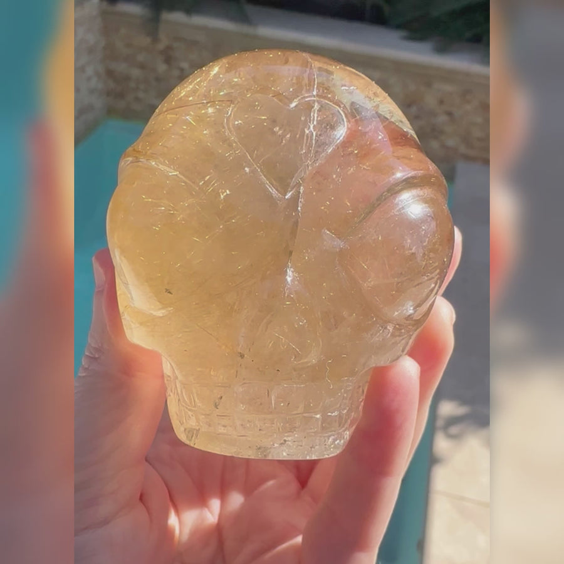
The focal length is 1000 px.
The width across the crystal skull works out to 0.08 meters.
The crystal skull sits 0.23 meters from the camera.
